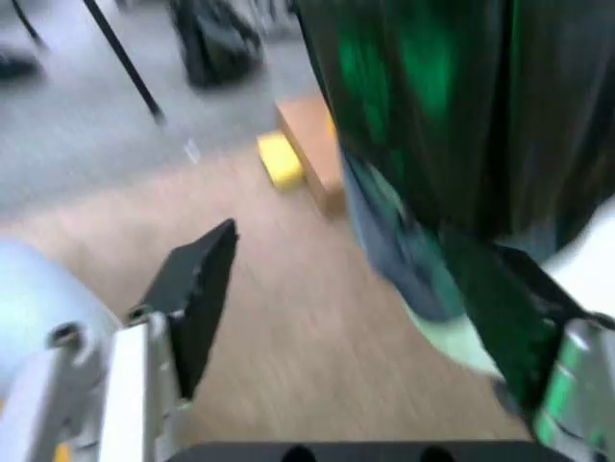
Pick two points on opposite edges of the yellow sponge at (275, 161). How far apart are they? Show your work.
Real size ~ 7.0 cm
Edge pixels: (265, 166), (294, 152)
Size in the image = sqrt((294 - 265)**2 + (166 - 152)**2) = 32 px
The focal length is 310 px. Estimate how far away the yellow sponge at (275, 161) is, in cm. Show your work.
Distance from the camera = focal length * real size / size in the image = 310 * 7.0 / 32 = 67.8 cm
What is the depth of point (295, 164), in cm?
68.7
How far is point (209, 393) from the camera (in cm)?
43.8
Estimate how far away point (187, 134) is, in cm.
79.1
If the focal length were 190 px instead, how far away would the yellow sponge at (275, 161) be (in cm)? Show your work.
Distance from the camera = focal length * real size / size in the image = 190 * 7.0 / 32 = 41.6 cm
